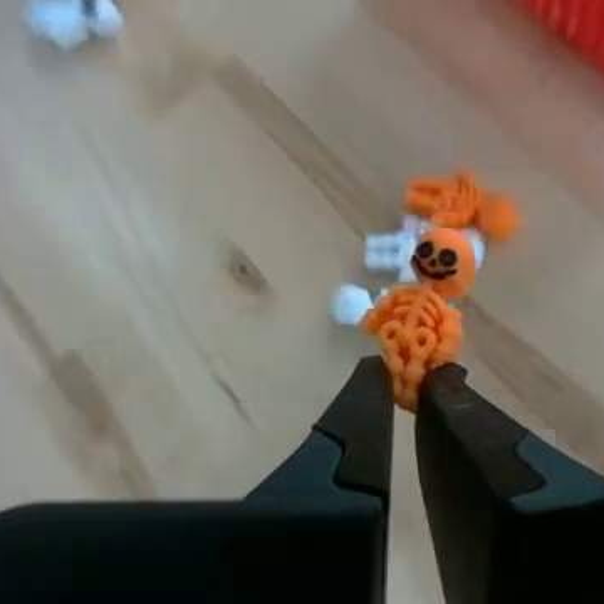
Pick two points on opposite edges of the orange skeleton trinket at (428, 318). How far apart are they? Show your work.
True size ~ 1.7 cm
Endpoints: (392, 292), (460, 341)
Apparent size = sqrt((460 - 392)**2 + (341 - 292)**2) = 84 px
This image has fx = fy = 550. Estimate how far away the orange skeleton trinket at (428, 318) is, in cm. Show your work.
Distance from the camera = focal length * true size / apparent size = 550 * 1.7 / 84 = 11.1 cm
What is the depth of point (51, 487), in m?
0.173
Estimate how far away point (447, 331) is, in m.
0.107
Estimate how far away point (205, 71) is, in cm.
20.0
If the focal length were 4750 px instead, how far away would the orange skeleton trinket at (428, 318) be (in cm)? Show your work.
Distance from the camera = focal length * true size / apparent size = 4750 * 1.7 / 84 = 96.1 cm
